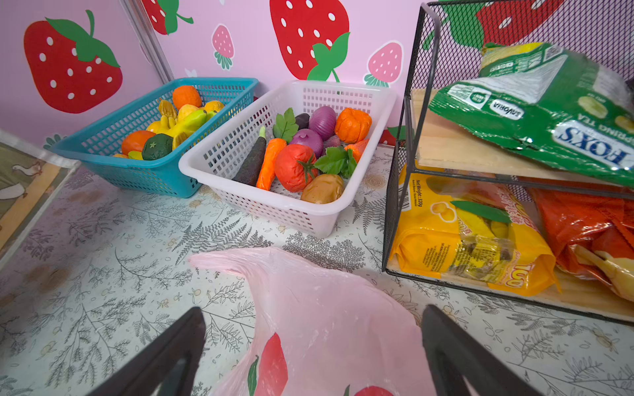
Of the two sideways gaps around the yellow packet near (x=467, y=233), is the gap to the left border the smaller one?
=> no
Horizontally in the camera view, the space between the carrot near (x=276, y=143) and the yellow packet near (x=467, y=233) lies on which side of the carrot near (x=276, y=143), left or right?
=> right
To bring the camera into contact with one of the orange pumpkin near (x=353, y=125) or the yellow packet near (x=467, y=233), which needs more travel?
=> the orange pumpkin
